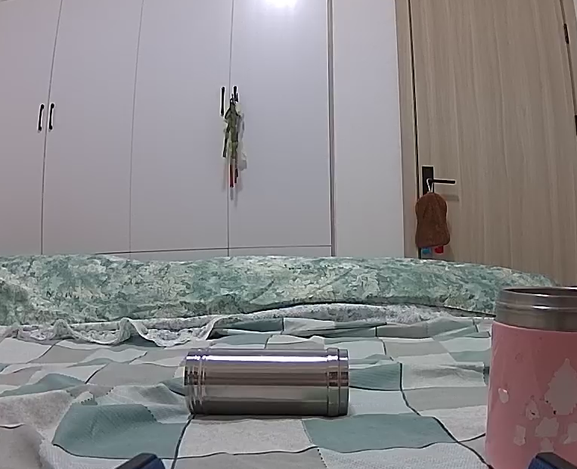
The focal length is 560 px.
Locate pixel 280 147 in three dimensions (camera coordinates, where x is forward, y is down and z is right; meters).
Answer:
(2.432, -0.375, -0.036)

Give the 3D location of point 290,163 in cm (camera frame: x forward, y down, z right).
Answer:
(242.5, -30.8, 0.4)

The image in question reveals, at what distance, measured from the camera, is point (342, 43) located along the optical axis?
8.148 feet

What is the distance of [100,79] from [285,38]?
0.868 meters

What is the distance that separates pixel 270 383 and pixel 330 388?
5.4 cm

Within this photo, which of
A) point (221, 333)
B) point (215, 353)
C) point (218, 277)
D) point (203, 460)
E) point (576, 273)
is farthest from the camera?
point (576, 273)

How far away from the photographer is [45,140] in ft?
8.045

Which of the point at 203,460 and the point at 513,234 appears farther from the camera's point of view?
the point at 513,234

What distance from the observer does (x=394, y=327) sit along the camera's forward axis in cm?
106.6

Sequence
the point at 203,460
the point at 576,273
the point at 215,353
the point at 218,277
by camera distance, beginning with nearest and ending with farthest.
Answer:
the point at 203,460, the point at 215,353, the point at 218,277, the point at 576,273

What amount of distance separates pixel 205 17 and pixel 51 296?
5.625ft

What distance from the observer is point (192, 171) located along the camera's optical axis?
7.954 feet

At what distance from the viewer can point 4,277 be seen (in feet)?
4.184

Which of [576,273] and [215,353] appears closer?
[215,353]

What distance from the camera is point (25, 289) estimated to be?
1239 mm

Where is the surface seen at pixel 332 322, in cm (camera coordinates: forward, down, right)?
(107.9, 16.9, 8.4)

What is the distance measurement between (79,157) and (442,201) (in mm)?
1620

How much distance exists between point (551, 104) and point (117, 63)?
2045 mm

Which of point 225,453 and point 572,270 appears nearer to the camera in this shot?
point 225,453

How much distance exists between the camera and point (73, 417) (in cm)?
39.7

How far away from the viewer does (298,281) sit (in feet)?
3.894

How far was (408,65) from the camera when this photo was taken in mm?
2474

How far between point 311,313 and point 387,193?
1.407 metres
